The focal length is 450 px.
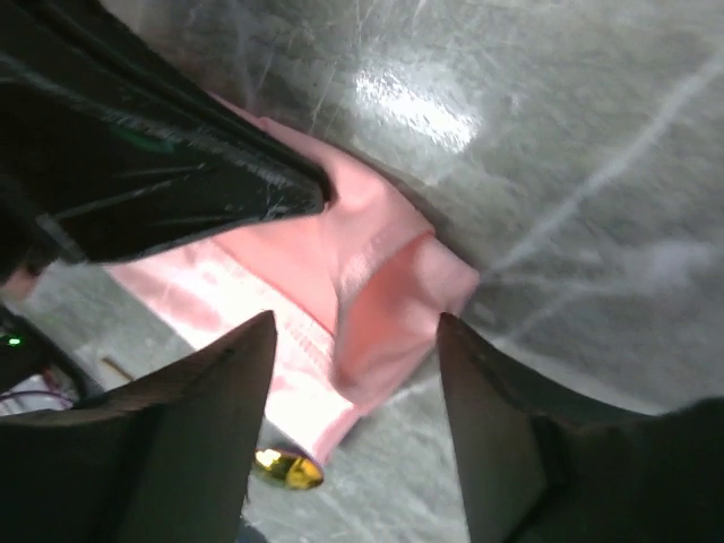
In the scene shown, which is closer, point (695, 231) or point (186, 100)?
point (695, 231)

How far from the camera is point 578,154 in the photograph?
109 millimetres

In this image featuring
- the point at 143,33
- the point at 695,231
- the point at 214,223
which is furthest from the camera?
the point at 143,33

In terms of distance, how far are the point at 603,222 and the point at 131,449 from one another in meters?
0.114

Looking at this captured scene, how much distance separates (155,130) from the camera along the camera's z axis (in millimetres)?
120

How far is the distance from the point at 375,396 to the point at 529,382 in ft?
0.305

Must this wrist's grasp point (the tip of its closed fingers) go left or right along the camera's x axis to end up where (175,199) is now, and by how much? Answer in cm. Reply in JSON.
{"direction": "left", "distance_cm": 5.8}

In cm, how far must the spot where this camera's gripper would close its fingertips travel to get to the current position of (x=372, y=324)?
0.7

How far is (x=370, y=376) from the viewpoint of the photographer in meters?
0.163

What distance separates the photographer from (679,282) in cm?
11.1

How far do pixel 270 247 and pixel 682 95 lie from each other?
0.153 m

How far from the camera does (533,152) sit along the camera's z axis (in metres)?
0.115

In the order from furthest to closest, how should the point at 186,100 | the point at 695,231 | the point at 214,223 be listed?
the point at 214,223, the point at 186,100, the point at 695,231

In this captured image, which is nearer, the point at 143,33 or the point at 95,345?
the point at 143,33

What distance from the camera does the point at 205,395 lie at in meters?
0.089

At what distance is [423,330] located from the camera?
157 mm

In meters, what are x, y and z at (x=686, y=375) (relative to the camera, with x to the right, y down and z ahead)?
(0.087, 0.029, 0.122)

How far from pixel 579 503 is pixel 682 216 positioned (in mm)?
80

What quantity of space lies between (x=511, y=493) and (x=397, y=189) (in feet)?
0.316

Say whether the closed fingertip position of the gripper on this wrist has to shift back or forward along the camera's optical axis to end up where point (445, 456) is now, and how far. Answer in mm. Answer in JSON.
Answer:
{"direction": "forward", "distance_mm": 52}

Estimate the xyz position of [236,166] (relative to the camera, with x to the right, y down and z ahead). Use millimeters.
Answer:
(-40, -31, 134)

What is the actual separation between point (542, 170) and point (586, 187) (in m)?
0.012

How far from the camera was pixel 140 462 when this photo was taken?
0.065 meters

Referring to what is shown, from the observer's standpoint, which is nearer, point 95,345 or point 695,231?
point 695,231

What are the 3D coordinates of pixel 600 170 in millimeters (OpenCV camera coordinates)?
(56, -24, 108)

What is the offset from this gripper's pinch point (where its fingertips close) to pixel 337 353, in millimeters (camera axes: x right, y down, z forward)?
(-6, 11, 8)

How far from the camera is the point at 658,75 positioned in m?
0.093
